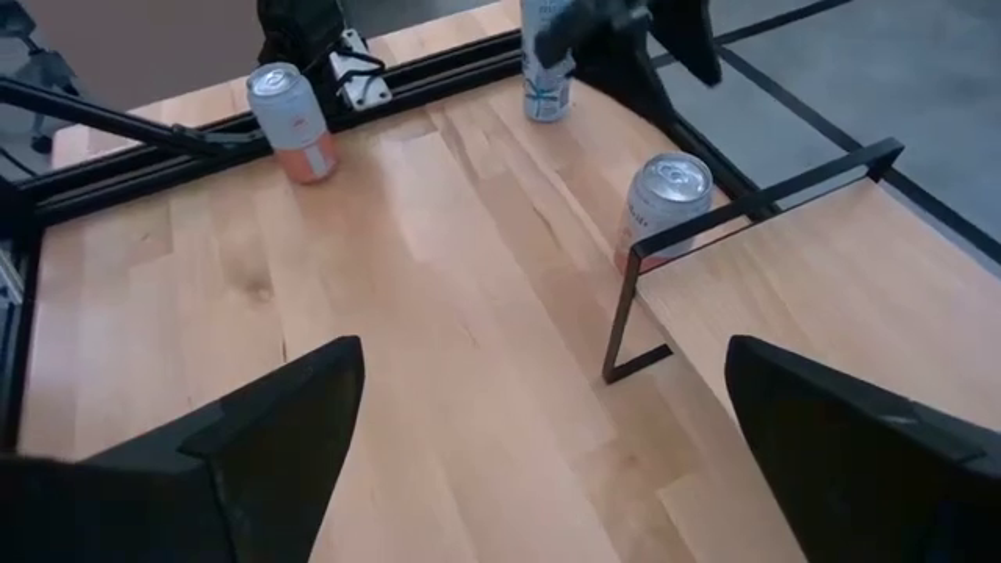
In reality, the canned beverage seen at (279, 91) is 6 cm wide.
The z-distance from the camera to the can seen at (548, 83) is 59 cm.
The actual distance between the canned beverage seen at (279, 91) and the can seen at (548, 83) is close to 29 cm.
